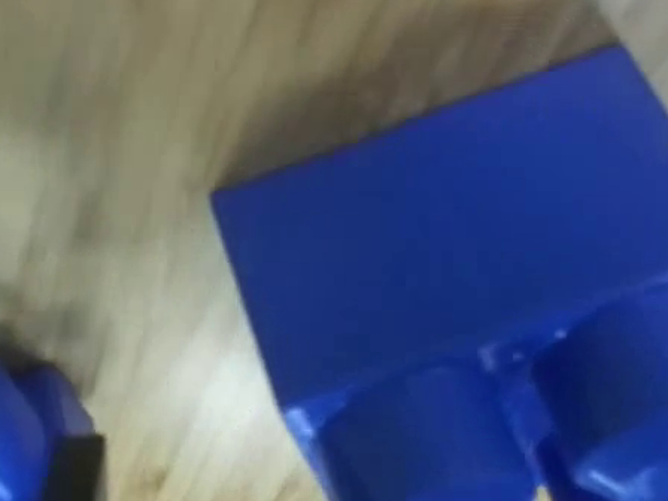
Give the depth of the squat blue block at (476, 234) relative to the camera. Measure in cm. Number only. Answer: 14.1
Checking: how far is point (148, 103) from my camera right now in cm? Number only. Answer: 13.6
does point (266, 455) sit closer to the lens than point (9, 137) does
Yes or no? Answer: no
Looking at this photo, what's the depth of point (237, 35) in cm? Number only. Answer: 13.2
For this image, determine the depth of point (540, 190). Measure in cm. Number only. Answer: 14.3
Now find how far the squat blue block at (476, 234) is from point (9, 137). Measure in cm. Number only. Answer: 5.9
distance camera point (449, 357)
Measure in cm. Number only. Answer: 13.3
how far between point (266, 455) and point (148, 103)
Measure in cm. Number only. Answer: 11.3
